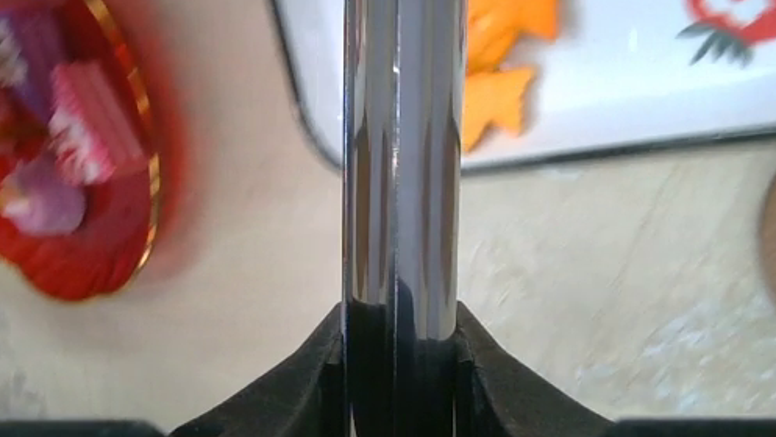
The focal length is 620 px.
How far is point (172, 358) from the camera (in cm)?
45.5
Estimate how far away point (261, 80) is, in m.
0.33
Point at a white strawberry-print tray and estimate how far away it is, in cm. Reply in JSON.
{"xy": [728, 3], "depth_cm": 22.3}
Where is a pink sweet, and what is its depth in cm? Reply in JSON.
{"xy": [97, 145], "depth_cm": 35.7}
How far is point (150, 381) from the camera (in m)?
0.48
